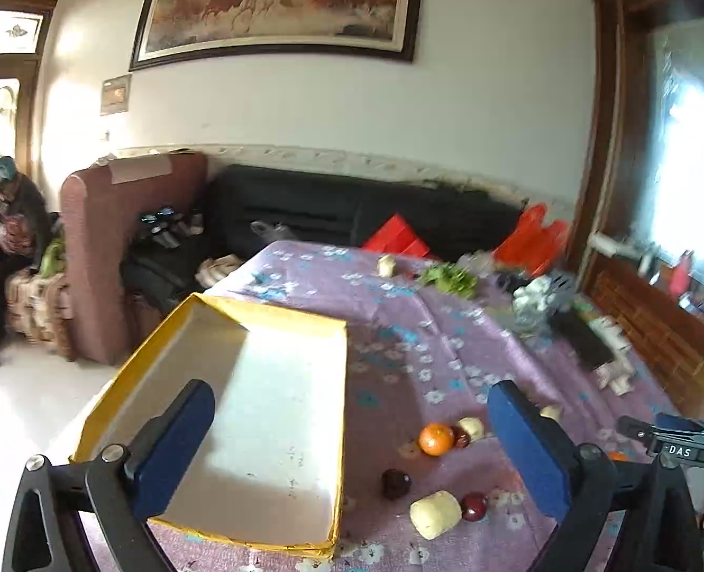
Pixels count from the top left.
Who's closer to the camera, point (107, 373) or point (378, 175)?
point (107, 373)
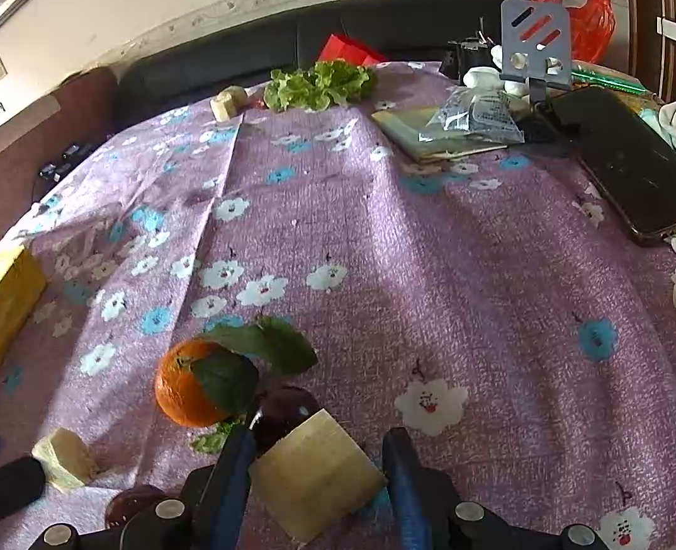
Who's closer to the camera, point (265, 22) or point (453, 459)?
point (453, 459)
